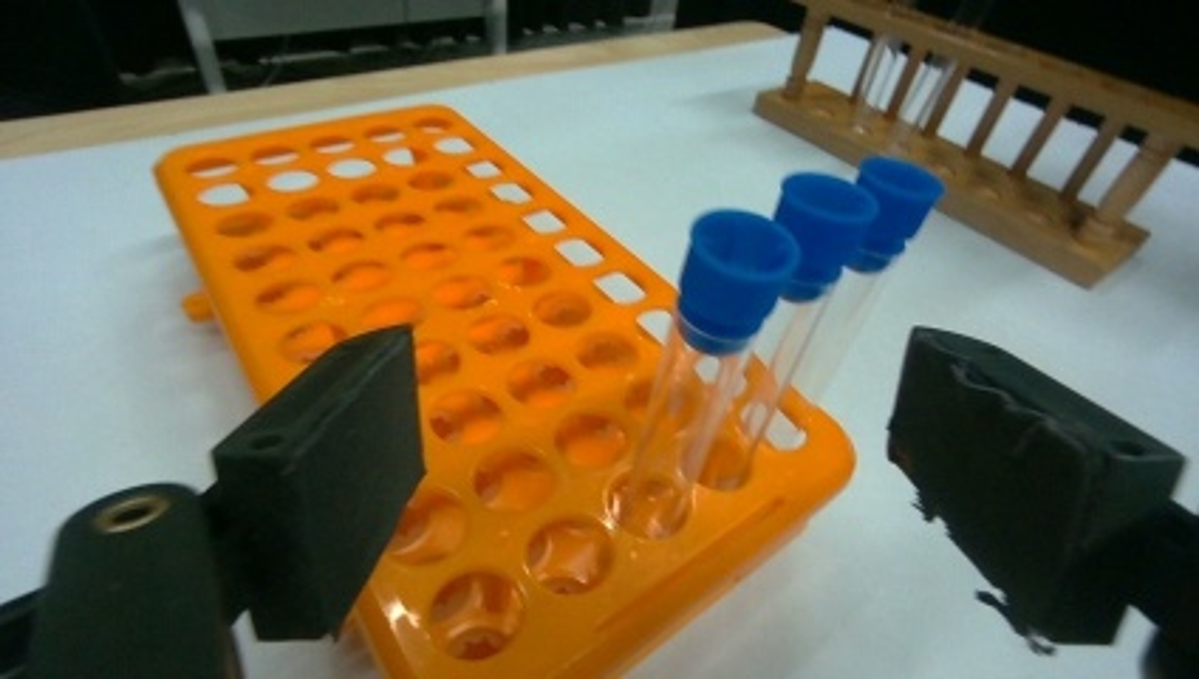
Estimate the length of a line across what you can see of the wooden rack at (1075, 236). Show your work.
Actual span ~ 21.3 cm
Edges: (801, 32), (1140, 196)
Span in pixels = sqrt((1140 - 801)**2 + (196 - 32)**2) = 377 px
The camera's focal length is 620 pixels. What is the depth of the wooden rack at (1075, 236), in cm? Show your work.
Depth = focal length * actual span / span in pixels = 620 * 21.3 / 377 = 35.0 cm
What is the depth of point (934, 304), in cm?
29.6
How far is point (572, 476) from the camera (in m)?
0.146
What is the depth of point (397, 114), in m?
0.278
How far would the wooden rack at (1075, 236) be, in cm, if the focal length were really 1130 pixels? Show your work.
Depth = focal length * actual span / span in pixels = 1130 * 21.3 / 377 = 63.8 cm
